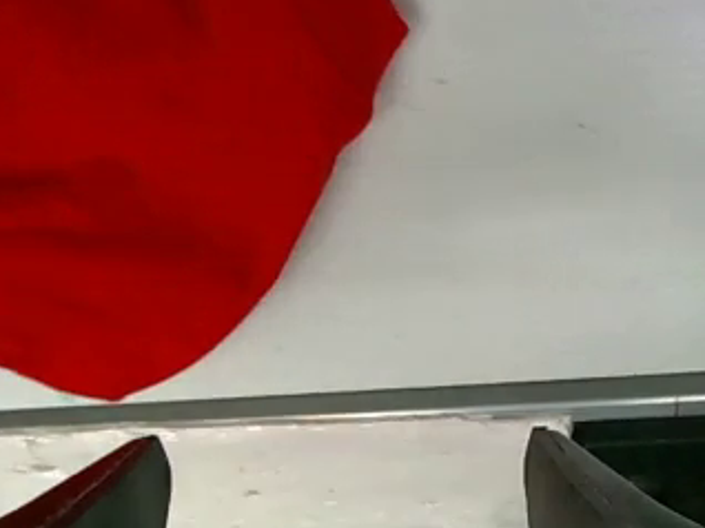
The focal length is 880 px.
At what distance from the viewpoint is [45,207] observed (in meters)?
0.243

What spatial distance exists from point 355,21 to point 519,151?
0.055 m

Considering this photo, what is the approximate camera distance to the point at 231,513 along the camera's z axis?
35.5cm

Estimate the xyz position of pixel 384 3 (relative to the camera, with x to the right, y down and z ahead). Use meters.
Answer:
(0.007, -0.057, 0.198)

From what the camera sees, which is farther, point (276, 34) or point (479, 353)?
point (479, 353)

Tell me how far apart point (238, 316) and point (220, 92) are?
0.252 ft

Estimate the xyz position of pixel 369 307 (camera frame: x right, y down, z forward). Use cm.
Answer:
(0.5, 1.3, 26.8)

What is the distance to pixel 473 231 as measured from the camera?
0.801 ft

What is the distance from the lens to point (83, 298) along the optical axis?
26.5cm

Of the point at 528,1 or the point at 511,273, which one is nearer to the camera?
the point at 528,1

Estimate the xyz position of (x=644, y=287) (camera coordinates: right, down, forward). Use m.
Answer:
(0.084, 0.007, 0.251)

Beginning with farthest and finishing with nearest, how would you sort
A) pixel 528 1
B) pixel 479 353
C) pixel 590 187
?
pixel 479 353 → pixel 590 187 → pixel 528 1

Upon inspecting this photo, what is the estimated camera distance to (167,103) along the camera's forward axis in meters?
0.218

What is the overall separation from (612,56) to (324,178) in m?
0.076

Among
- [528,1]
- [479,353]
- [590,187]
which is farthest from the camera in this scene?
[479,353]

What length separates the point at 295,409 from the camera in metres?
0.307

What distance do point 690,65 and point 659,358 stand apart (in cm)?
10.2

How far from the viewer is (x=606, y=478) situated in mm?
117

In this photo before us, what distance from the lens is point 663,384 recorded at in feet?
0.918

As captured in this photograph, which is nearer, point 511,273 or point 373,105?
point 373,105

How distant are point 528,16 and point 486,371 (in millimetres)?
122

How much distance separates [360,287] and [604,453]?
0.362ft

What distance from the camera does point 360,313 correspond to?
27.1 centimetres
